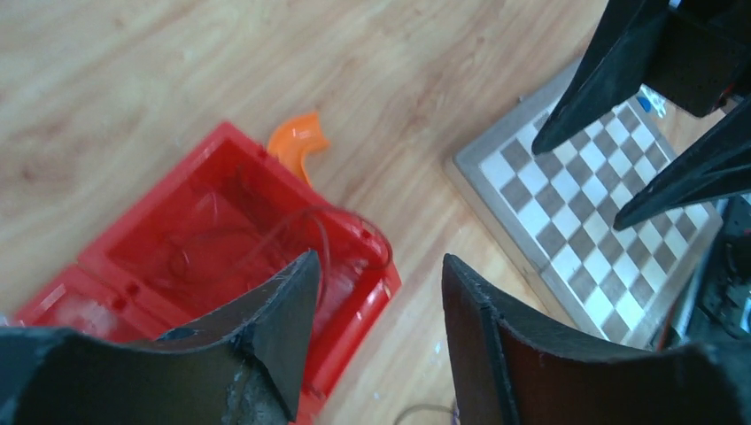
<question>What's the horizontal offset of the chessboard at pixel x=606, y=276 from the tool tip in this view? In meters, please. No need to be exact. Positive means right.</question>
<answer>+0.24</answer>
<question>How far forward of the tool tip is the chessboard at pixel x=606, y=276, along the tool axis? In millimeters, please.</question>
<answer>127</answer>
